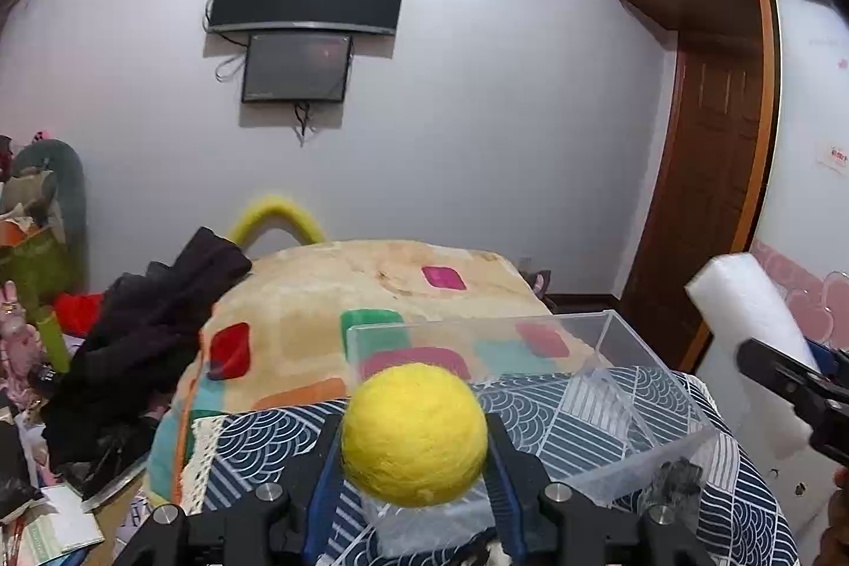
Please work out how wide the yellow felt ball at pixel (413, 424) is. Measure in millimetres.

About 42 millimetres.

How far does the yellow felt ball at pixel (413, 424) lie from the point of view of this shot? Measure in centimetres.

About 10 centimetres.

